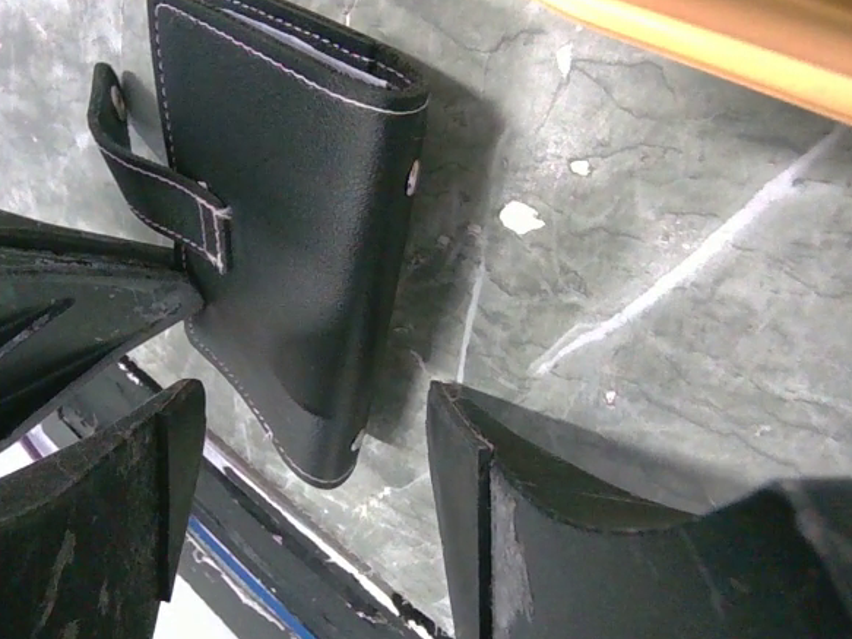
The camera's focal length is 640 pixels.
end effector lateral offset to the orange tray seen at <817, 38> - right: 1.8 inches
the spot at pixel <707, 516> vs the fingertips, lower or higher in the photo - lower
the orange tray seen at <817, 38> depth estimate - 2.1 inches
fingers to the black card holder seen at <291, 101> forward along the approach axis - 1.0 inches
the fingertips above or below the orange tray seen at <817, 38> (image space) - below
